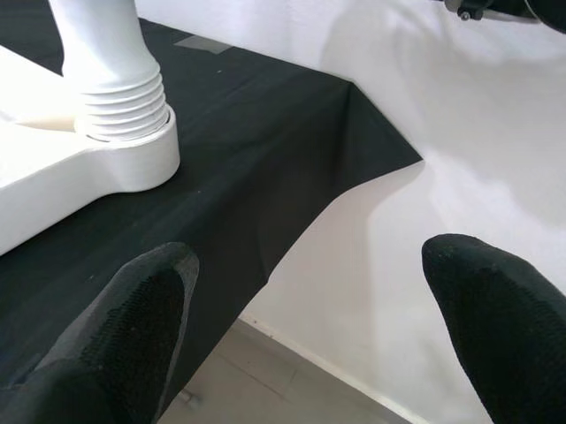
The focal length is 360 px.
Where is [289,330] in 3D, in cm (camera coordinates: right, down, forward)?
(0.9, 29.1, 88.1)

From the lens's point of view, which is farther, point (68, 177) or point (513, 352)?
point (68, 177)

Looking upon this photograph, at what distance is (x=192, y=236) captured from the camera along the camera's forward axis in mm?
241

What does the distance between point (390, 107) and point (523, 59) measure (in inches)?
5.27

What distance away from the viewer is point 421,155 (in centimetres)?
42.9

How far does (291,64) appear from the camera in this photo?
431 millimetres

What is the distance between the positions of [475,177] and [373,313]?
0.337m

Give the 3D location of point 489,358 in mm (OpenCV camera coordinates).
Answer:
(42, 30, 75)

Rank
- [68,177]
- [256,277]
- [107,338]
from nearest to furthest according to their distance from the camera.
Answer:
[107,338] < [68,177] < [256,277]

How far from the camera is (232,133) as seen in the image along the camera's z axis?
0.321m

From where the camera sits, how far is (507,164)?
379mm

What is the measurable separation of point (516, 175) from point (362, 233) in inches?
8.88

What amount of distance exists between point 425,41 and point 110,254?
34.2 centimetres

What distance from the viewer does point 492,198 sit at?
16.10 inches

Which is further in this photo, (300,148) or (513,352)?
(300,148)

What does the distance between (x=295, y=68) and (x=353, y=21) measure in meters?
0.079

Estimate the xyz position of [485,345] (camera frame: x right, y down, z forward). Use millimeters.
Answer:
(42, 28, 76)

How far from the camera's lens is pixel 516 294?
0.070 meters

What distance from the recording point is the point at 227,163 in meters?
0.287

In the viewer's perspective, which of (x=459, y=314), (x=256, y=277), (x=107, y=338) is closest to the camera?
(x=107, y=338)

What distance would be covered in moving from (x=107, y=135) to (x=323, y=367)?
0.787 meters

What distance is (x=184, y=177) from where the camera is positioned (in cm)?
27.2

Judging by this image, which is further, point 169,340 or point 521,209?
point 521,209
